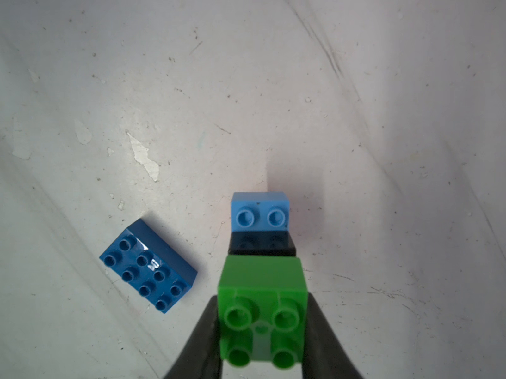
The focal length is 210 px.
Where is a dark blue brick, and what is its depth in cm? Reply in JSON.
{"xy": [150, 266], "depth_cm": 16.0}
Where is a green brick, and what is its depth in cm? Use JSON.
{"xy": [261, 285], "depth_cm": 7.2}
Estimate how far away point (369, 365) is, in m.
0.207
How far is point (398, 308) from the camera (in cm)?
19.6
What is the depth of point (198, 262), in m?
0.180
